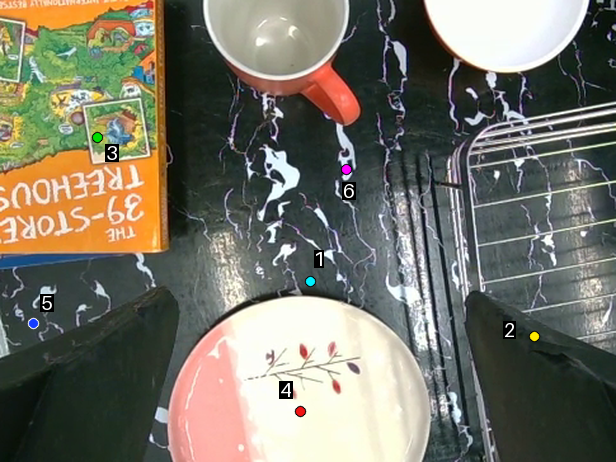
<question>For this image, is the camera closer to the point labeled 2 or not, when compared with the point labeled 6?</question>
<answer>Yes.</answer>
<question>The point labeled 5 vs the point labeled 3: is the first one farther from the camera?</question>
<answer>Yes.</answer>
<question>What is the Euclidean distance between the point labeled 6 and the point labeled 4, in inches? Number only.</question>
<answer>7.8</answer>
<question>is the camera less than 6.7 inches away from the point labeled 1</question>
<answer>No.</answer>
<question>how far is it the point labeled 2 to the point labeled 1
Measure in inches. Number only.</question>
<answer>11.9</answer>
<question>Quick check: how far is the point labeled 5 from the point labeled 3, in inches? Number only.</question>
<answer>6.6</answer>
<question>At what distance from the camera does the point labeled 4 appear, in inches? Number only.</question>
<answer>15.7</answer>
